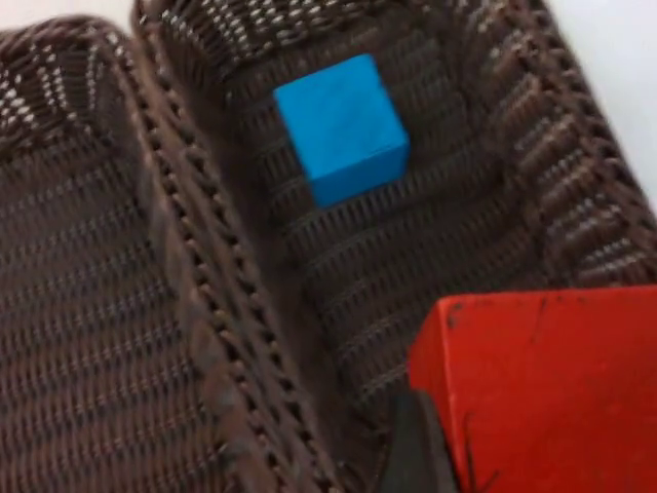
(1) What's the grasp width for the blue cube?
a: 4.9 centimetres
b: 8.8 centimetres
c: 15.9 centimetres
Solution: a
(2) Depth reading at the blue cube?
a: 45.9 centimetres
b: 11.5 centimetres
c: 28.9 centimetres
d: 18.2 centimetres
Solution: c
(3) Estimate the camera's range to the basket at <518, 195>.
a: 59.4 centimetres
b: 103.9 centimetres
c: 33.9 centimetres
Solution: c
